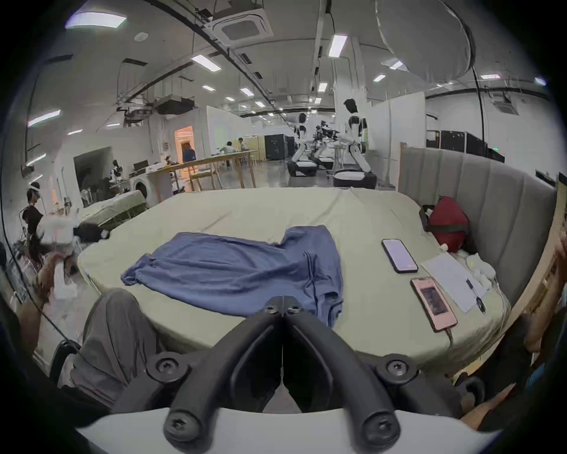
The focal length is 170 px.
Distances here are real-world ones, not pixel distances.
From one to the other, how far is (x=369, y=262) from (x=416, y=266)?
0.149 metres

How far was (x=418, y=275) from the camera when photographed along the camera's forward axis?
1.165ft

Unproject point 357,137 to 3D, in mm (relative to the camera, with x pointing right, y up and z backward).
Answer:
(1081, 1321, -2085)

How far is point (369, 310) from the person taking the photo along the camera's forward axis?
301mm

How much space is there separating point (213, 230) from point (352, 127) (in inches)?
94.43

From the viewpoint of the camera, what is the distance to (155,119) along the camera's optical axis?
511.7cm

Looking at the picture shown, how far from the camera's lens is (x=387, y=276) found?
378 millimetres

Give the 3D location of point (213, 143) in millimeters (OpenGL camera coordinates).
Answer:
(-3070, 3692, -6403)

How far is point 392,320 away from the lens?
10.43 inches

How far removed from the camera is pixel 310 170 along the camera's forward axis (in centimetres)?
381.7

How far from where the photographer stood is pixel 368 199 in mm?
921

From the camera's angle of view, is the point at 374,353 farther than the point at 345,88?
No

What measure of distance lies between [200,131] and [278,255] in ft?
25.551

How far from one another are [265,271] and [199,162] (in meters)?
2.107

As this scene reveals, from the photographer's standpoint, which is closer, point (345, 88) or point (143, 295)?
point (143, 295)

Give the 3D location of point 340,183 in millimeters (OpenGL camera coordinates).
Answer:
(889, 681, -2489)

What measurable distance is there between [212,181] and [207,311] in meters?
3.260

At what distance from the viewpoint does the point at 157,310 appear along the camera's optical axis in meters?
0.304

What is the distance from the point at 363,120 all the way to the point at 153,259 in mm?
2831

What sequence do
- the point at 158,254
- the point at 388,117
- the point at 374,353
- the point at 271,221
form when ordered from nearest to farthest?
the point at 374,353 → the point at 158,254 → the point at 271,221 → the point at 388,117

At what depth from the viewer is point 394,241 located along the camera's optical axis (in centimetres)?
50.2

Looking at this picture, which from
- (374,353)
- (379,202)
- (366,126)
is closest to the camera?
(374,353)

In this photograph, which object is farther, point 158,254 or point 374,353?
point 158,254
